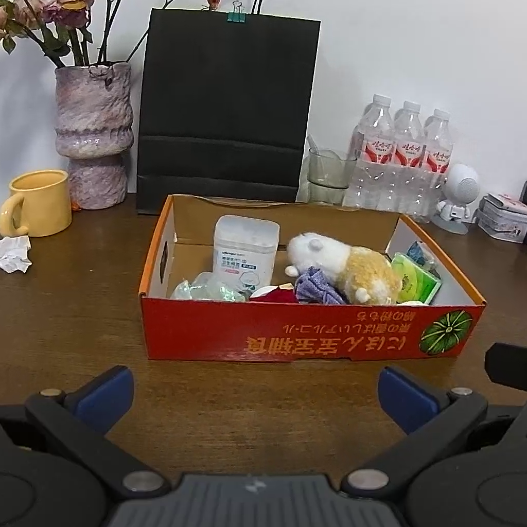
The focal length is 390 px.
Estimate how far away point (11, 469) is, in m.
0.054
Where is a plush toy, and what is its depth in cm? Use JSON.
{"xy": [363, 274], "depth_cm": 37.6}
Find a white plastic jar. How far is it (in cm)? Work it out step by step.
Pixel: (246, 244)
Opposite edges: (214, 250), (274, 260)
Apparent size = √((274 - 214)² + (260 - 250)²) = 61 px
True size ≈ 6.3 cm
Distance from the camera = focal length · true size / apparent size = 390 · 6.3 / 61 = 40.3 cm
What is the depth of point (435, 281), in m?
0.408
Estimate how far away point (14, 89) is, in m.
0.569
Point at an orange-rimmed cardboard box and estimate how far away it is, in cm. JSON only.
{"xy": [180, 330], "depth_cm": 31.6}
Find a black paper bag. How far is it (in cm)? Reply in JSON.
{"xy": [226, 90], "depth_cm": 51.9}
